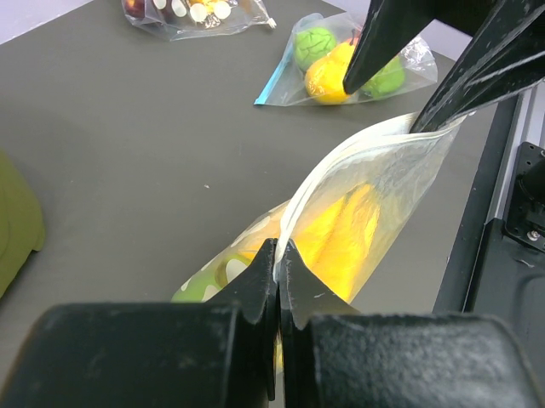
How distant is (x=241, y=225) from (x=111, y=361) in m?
0.362

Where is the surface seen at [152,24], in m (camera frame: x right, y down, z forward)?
(-0.198, -0.288, 0.525)

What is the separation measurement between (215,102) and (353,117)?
0.212 metres

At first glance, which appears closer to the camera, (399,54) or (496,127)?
(399,54)

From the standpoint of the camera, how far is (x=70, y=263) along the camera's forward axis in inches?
13.44

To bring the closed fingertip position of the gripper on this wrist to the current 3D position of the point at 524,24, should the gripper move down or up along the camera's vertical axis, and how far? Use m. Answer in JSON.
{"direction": "up", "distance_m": 0.097}

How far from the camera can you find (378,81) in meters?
0.491

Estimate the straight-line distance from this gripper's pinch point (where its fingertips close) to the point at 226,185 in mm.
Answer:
280

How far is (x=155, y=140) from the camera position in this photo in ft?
1.442

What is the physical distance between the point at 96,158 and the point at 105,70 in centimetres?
16.8

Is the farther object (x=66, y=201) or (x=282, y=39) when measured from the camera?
(x=282, y=39)

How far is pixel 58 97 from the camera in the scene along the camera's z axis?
45.5 centimetres

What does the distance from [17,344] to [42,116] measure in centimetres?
28.8

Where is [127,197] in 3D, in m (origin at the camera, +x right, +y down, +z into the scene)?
(-0.176, -0.008, 0.390)

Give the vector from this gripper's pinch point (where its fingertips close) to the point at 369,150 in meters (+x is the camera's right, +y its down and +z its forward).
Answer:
(0.043, -0.045, 0.010)

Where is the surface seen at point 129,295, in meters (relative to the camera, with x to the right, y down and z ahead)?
(-0.149, 0.092, 0.334)

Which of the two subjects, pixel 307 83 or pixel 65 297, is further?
pixel 307 83

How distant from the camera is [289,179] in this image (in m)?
0.437

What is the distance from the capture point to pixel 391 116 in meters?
0.530

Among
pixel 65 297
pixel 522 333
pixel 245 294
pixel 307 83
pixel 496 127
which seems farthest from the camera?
pixel 496 127

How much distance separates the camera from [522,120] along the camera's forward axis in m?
0.564

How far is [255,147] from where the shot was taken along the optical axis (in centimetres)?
45.7

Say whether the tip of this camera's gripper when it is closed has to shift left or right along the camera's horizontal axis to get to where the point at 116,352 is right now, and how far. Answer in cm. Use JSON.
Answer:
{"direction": "left", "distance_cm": 1.6}

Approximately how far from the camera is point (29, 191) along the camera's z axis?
322 millimetres

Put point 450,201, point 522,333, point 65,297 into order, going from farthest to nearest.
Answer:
point 450,201 > point 522,333 > point 65,297

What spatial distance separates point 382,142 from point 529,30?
0.093 metres
